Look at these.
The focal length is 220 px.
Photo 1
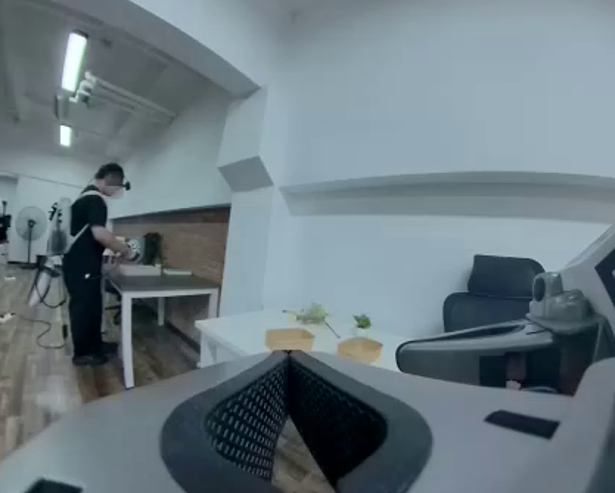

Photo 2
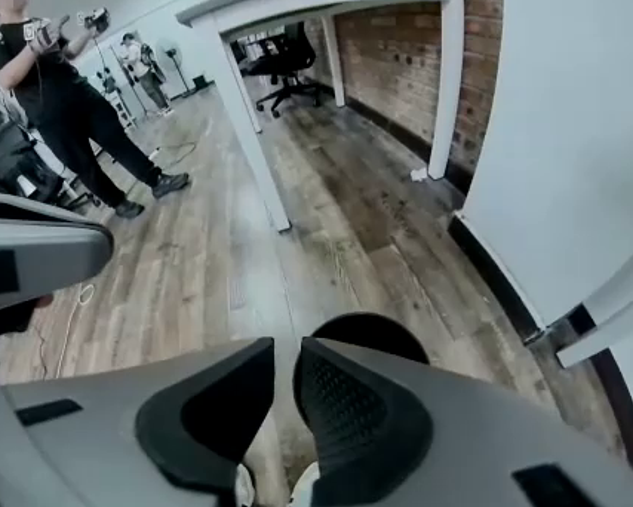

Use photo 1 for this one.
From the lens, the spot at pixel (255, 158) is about 47.5 in away.
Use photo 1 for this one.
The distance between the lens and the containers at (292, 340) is 29.3 in.
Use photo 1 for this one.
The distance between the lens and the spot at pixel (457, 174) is 34.2 in.
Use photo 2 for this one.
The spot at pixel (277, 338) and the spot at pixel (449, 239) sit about 25.6 in from each other.
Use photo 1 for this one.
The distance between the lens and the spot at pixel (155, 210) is 97.3 in.
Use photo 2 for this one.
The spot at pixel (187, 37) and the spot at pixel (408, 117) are 202.1 in apart.
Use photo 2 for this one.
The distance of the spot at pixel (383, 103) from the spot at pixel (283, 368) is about 53.9 in.
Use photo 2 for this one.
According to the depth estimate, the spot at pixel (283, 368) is 23.1 in from the camera.
